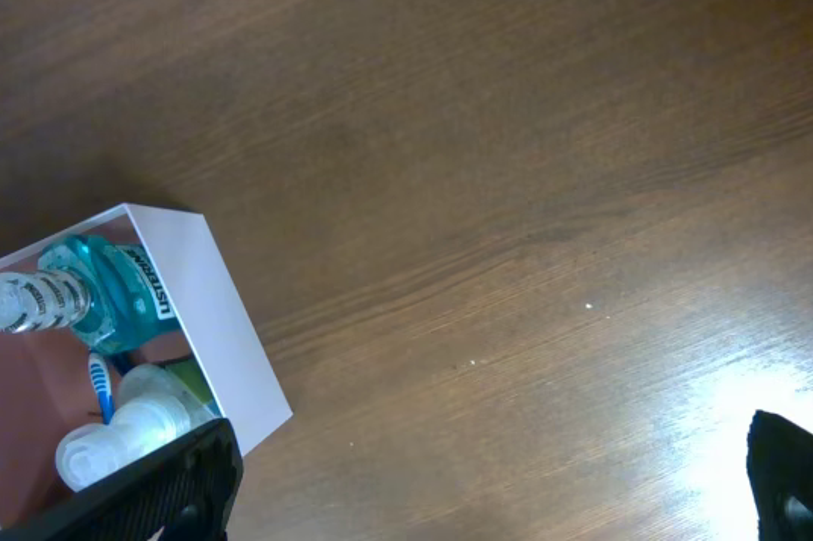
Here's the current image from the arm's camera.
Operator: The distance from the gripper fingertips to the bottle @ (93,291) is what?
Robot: Roughly 29.4 centimeters
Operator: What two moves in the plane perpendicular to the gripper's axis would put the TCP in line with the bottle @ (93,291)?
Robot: 22.4 centimeters left, 6.0 centimeters down
